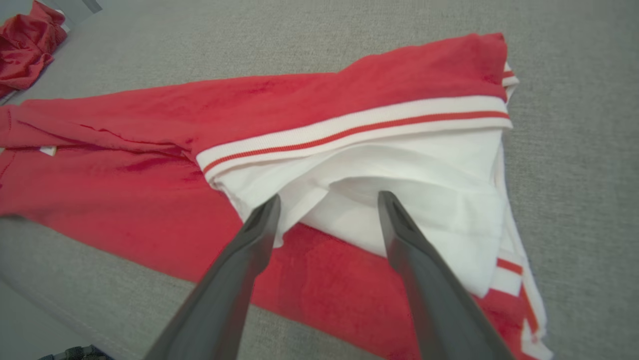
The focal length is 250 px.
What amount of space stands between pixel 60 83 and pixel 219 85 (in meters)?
0.279

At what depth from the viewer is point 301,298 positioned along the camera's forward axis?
115 millimetres

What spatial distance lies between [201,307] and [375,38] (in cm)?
20.8

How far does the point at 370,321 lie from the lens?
103 mm

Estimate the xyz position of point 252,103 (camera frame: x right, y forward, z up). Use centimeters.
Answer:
(-4.5, 16.8, 5.1)

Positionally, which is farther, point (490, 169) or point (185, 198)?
point (185, 198)

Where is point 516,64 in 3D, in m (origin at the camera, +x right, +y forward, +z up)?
(0.128, 0.155, 0.074)

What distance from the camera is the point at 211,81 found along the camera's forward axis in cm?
18.8

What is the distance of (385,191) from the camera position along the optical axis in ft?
0.336

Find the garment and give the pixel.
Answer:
(150, 120)

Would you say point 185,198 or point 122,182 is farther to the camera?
point 122,182

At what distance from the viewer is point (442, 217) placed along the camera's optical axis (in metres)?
0.104

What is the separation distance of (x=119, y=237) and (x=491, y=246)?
20.3 cm

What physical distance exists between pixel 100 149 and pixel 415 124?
8.90 inches

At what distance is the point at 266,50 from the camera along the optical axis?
21.4cm

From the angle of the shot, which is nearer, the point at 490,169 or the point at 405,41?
the point at 490,169

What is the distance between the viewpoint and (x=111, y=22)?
0.370 m

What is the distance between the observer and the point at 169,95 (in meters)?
0.192
